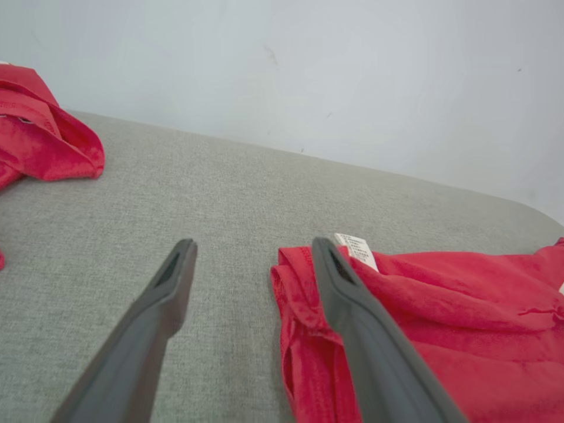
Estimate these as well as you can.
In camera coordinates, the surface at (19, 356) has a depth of 11.1cm.
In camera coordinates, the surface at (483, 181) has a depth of 78.6cm.
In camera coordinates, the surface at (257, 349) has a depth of 15.3cm.
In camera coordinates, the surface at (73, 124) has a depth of 20.8cm.
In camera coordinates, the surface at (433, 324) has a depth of 19.8cm.
